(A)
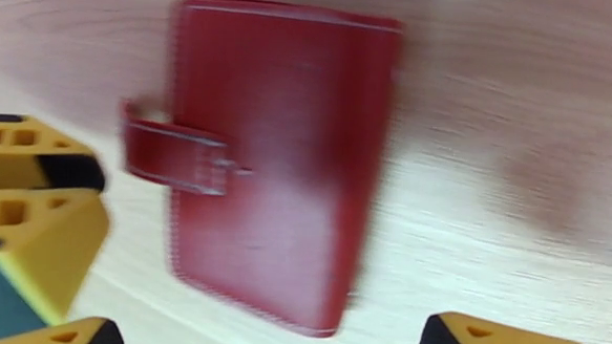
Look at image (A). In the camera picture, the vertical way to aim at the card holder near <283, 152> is up.
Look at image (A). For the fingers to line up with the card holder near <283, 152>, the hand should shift 3 mm right.
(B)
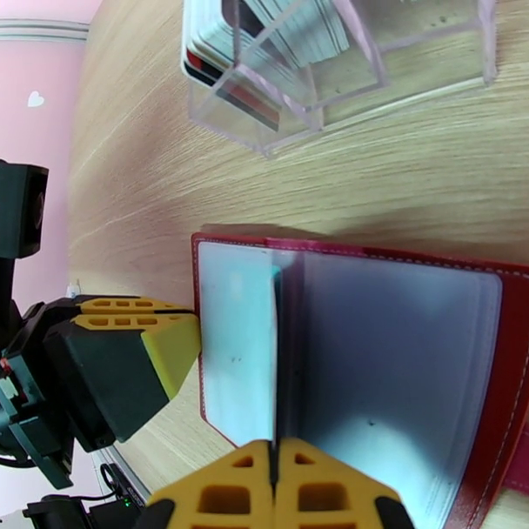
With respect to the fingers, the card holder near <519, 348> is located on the right.
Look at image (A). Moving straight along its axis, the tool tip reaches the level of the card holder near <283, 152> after 55 mm.
